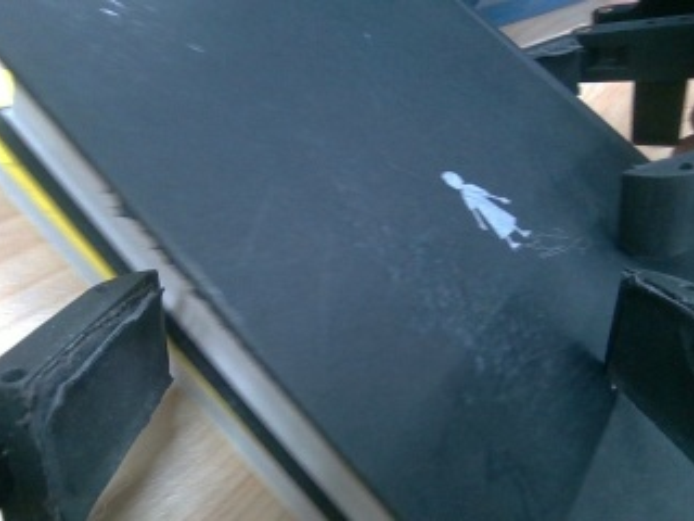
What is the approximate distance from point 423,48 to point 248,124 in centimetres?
7.1

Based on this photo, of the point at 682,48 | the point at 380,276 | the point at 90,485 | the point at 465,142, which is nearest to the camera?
the point at 90,485

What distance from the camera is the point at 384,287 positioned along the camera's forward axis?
0.284ft

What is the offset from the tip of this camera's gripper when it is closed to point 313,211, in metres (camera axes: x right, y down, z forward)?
(-0.014, -0.016, -0.024)

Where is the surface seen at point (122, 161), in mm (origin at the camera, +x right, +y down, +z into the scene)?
(-39, -17, 80)

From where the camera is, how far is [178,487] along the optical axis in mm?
105

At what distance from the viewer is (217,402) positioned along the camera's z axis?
10.8 cm

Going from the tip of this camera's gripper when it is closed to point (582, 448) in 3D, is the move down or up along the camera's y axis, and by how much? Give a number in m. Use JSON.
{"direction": "down", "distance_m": 0.027}

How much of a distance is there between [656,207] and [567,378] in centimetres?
4.8

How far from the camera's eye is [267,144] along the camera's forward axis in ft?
0.305

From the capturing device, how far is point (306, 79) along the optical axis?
10.7 cm

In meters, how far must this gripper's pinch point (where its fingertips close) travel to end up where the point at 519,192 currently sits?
0.041

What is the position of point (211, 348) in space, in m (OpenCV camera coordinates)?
(-0.027, 0.018, 0.094)

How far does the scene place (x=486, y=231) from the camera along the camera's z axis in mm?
103

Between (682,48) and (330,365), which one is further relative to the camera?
(682,48)

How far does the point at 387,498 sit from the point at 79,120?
82 mm

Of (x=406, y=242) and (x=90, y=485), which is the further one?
(x=406, y=242)

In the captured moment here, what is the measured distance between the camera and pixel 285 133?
96 millimetres

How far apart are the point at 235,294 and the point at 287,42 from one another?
6.9 cm

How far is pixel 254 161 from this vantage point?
9.0cm

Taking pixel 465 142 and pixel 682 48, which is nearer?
pixel 465 142

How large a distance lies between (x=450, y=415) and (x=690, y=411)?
36 millimetres

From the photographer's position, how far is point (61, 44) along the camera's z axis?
87 millimetres

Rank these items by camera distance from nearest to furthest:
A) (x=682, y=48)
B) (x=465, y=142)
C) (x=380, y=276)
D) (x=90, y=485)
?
(x=90, y=485)
(x=380, y=276)
(x=465, y=142)
(x=682, y=48)

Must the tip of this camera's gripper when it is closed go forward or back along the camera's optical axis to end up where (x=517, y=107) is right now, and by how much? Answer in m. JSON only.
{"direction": "forward", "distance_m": 0.026}

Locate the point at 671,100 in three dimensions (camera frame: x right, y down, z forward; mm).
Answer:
(127, -63, 186)

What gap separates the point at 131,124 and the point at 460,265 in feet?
0.224
